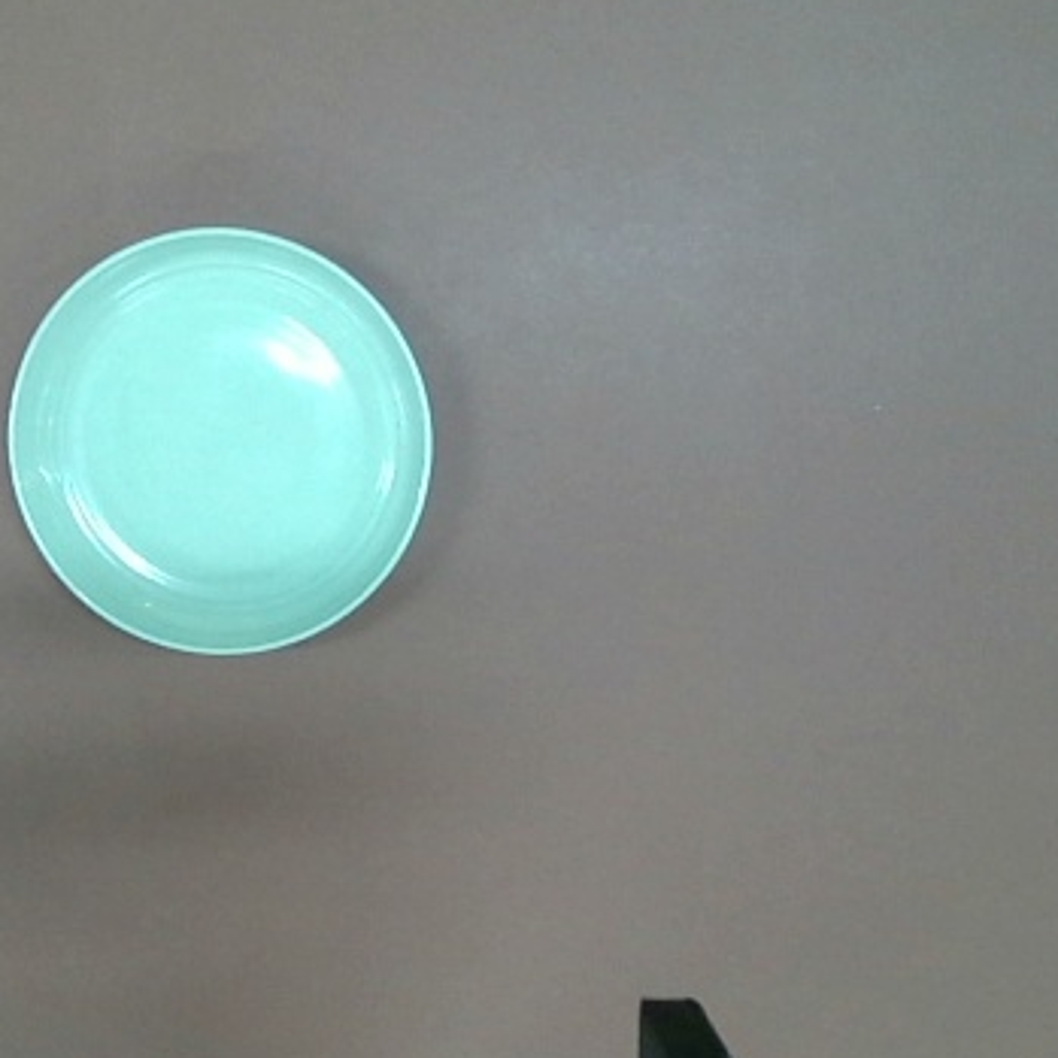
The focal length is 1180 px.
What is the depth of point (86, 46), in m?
0.546
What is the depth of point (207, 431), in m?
0.568
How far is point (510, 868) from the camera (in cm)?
60.3
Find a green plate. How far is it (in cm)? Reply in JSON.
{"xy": [219, 422], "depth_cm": 56.7}
